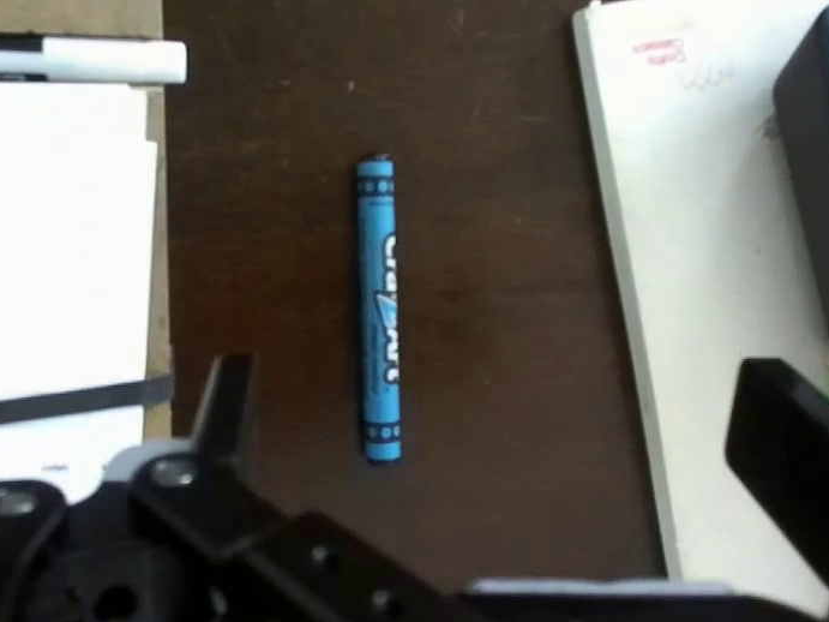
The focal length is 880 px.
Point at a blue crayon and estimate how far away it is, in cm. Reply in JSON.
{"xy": [374, 172], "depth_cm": 20.9}
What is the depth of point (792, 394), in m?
0.140
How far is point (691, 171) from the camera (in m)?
0.224
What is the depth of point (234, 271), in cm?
21.2
